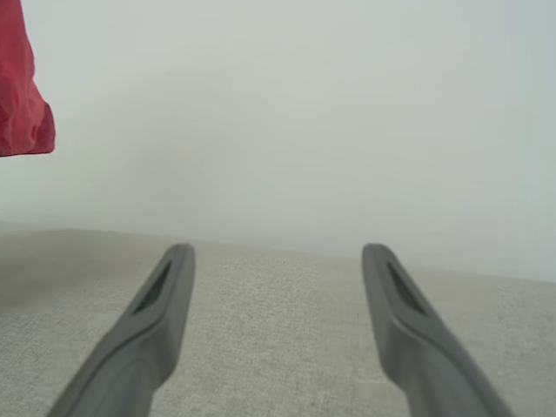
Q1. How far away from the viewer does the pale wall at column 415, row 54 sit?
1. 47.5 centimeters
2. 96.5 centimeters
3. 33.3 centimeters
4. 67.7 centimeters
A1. 1. 47.5 centimeters

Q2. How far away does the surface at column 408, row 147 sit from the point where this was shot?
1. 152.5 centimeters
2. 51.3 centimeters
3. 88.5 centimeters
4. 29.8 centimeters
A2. 2. 51.3 centimeters

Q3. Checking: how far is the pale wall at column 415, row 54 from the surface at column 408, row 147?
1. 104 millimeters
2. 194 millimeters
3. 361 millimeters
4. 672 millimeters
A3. 1. 104 millimeters

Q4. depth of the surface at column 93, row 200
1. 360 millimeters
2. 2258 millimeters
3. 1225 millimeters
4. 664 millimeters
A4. 4. 664 millimeters

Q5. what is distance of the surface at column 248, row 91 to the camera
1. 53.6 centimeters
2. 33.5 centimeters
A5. 1. 53.6 centimeters

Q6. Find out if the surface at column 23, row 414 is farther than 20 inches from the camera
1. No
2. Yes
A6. 1. No

